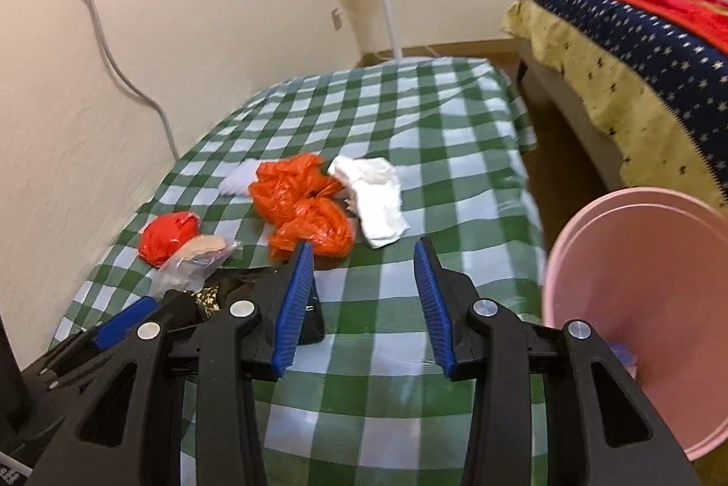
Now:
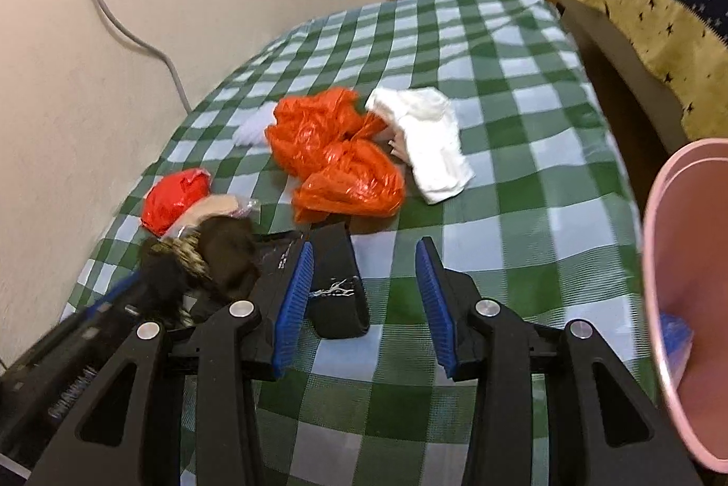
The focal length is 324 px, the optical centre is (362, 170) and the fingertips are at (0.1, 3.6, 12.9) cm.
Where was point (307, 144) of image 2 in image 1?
[282, 200]
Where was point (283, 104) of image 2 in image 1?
[264, 167]
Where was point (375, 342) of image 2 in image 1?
[328, 346]
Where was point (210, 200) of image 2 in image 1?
[201, 238]
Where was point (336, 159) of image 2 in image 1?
[304, 212]
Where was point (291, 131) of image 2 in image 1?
[270, 189]
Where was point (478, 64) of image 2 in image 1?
[424, 134]
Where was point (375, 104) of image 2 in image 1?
[335, 170]
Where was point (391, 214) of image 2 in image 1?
[343, 255]
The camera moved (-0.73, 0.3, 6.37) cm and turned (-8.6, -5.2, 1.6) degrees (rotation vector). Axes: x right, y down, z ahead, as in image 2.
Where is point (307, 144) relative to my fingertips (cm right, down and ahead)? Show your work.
Same point in image 1: (282, 200)
Lens distortion: small
Corrected for the turn = (282, 200) rotated by (8.6, 5.2, -1.6) degrees = (313, 153)
Disparity in y = 153 - 144 = 9 px, too small to triangulate
Estimated depth ≈ 20.4 cm
Right of the camera = (x - centre x) · depth / focal length = (307 - 362) · 20.4 / 324 = -3.5 cm
Down from the camera = (y - centre y) · depth / focal length = (144 - 170) · 20.4 / 324 = -1.6 cm
Offset = (right, down, depth) - fingertips = (-3.5, -1.6, 20.4) - (0.1, 3.6, 12.9) = (-3.6, -5.2, 7.5) cm
Between the fingers? no
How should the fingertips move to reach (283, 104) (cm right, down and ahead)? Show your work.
Same point in image 1: (264, 167)
Lens distortion: too large to triangulate
Estimated depth ≈ 21.9 cm
Right of the camera ≈ -5.5 cm
Down from the camera ≈ -4.6 cm
Offset = (right, down, depth) - fingertips = (-5.5, -4.6, 21.9) - (0.1, 3.6, 12.9) = (-5.6, -8.2, 9.0) cm
Between the fingers? no
